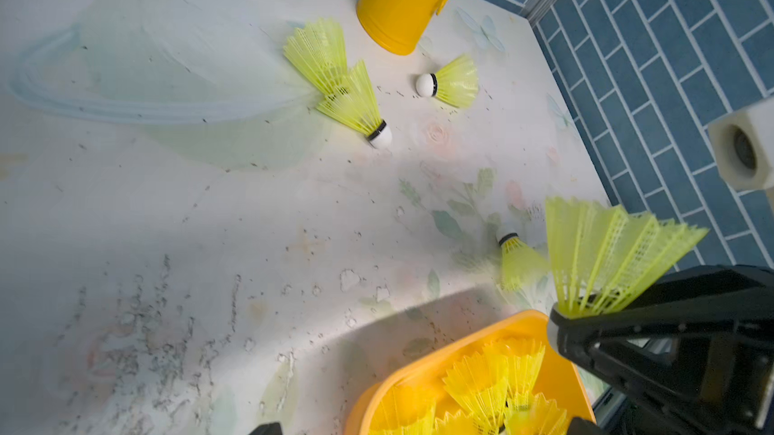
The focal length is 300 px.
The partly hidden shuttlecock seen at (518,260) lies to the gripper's right.
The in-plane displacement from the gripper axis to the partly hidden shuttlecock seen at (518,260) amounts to 118 mm to the right and 90 mm down.
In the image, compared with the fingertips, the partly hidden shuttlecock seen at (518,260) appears higher.
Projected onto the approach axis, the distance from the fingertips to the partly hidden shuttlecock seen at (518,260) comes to 270 mm.
